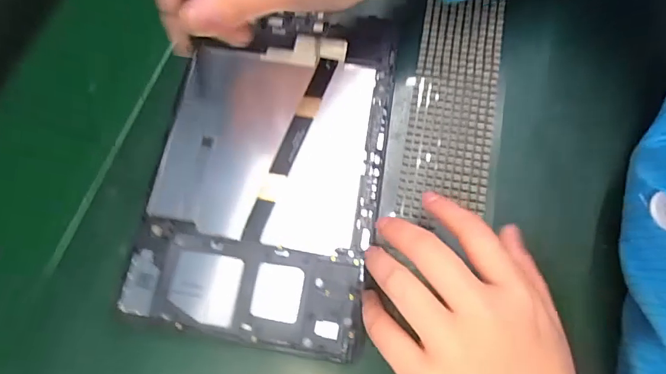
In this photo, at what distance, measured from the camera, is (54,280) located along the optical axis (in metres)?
0.294

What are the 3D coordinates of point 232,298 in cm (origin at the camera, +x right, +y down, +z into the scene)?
(-6.1, 6.7, 27.3)

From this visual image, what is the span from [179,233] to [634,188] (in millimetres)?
265

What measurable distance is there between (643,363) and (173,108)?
1.024ft

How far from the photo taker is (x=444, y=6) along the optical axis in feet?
1.077

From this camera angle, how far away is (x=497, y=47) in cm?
34.4

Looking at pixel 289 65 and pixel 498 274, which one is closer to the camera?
pixel 498 274

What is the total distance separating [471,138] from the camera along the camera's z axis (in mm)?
320

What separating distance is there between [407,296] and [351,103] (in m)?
0.147

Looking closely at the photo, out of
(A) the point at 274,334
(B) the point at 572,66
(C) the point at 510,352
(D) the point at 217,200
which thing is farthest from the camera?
(B) the point at 572,66

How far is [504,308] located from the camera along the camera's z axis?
21.7cm

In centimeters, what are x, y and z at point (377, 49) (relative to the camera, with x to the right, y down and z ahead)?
(3.2, -9.9, 33.2)

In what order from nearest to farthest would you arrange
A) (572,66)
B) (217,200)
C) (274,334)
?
(274,334)
(217,200)
(572,66)

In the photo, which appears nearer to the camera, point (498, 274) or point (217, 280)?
point (498, 274)

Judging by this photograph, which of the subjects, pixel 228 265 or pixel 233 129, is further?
pixel 233 129

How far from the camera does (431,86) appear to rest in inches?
13.08

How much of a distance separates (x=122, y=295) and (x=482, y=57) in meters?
0.295

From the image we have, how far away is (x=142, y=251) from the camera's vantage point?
0.283 m

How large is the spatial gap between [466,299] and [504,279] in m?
0.022

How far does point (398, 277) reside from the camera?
0.226 metres

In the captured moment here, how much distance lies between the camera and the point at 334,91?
1.047 ft

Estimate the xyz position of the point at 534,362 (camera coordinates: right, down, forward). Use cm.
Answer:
(9.2, 8.0, 21.1)

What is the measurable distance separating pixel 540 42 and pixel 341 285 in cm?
25.9
